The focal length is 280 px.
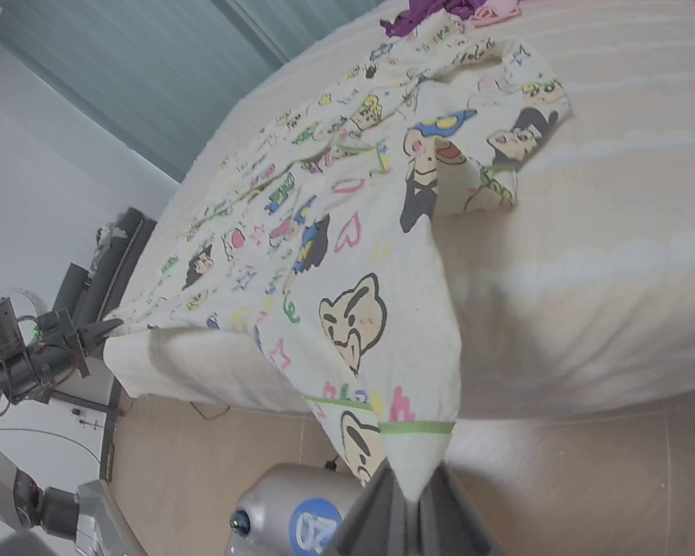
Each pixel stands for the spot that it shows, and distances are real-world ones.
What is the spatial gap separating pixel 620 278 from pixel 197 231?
53.9 centimetres

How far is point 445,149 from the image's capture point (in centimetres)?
10.7

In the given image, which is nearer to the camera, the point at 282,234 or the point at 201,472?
the point at 282,234

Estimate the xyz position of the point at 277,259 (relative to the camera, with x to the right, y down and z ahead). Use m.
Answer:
(-0.057, -0.015, 0.233)

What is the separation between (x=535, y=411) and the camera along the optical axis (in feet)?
0.582

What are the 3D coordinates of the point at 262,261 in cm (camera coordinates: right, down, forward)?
(-7.8, -1.6, 26.1)

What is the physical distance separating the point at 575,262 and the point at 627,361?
0.073 m

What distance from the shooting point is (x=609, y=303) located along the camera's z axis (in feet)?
0.313

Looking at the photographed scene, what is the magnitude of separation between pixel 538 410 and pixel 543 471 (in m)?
0.320

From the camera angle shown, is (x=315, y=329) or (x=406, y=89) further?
(x=406, y=89)

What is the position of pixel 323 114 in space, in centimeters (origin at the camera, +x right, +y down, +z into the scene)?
(-4.1, -23.4, 38.2)

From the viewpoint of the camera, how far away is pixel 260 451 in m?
0.761

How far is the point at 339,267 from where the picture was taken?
0.130m

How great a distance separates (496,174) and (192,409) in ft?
4.572

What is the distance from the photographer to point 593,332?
0.341 feet

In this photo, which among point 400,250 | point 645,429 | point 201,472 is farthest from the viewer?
point 201,472

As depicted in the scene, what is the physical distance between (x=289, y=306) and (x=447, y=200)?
0.104 meters

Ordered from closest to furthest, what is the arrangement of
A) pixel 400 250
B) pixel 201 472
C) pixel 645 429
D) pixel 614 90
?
pixel 400 250 → pixel 614 90 → pixel 645 429 → pixel 201 472

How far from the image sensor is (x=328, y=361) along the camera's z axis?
0.400 feet

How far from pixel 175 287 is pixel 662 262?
54.0 cm

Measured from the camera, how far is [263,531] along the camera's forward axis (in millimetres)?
314

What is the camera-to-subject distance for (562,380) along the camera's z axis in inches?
5.21

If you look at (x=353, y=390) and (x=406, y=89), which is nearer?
(x=353, y=390)
